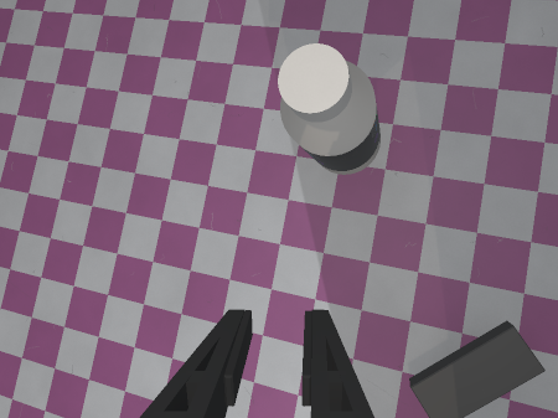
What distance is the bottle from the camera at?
About 15.2 centimetres from the camera.
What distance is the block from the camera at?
About 21.2 centimetres from the camera.
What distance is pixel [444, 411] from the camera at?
About 21.3 centimetres from the camera.
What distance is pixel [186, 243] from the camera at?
About 27.3 centimetres from the camera.
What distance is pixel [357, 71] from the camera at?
About 17.9 centimetres from the camera.
